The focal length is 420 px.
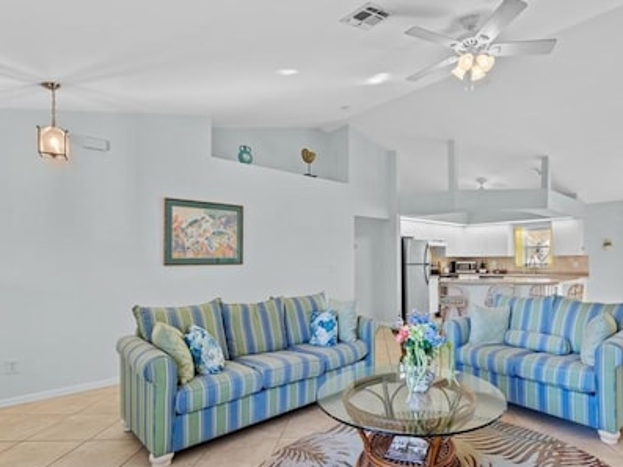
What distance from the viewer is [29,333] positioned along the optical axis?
4.16 metres

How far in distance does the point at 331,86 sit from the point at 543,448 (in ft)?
12.3

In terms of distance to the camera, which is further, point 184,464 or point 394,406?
point 184,464

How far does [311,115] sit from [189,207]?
1918mm

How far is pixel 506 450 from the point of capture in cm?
250

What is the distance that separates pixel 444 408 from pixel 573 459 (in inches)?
40.2

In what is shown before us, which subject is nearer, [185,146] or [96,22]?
[96,22]

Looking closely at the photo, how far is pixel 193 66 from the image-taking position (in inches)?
138

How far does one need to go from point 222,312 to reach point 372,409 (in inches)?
70.3

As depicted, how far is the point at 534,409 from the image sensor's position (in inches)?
120

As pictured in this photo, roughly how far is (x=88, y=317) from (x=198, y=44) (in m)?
2.86

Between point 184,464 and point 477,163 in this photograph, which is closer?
point 184,464

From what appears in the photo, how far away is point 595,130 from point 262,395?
17.0 ft

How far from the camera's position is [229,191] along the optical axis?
207 inches

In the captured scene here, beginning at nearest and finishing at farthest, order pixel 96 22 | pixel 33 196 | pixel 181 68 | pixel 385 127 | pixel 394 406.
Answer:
pixel 394 406 < pixel 96 22 < pixel 181 68 < pixel 33 196 < pixel 385 127

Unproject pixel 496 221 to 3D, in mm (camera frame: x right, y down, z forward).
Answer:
(4009, -245, 8476)

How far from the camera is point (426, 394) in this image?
2394mm

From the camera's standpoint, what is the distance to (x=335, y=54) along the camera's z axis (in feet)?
11.5

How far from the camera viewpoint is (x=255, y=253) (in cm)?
543

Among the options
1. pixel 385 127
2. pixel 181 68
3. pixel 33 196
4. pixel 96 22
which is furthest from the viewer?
pixel 385 127

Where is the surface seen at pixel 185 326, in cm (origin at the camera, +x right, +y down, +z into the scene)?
(-93, 73, 334)

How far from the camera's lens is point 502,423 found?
292 centimetres

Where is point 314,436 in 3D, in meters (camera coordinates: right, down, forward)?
(0.04, 1.49, 2.97)
